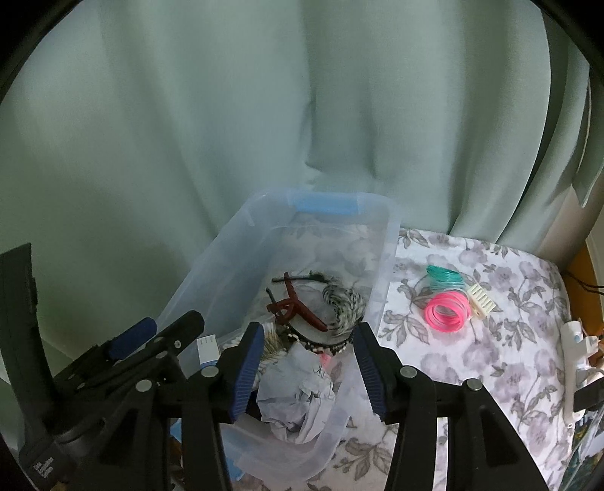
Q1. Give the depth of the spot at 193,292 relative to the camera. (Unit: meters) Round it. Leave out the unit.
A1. 0.24

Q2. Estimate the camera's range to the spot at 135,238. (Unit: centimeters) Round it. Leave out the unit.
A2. 25

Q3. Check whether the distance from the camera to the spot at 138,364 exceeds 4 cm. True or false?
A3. True.

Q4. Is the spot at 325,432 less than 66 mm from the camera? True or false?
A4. False.

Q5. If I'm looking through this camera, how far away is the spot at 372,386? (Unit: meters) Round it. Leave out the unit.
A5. 0.08

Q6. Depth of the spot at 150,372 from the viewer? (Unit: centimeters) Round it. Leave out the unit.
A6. 8

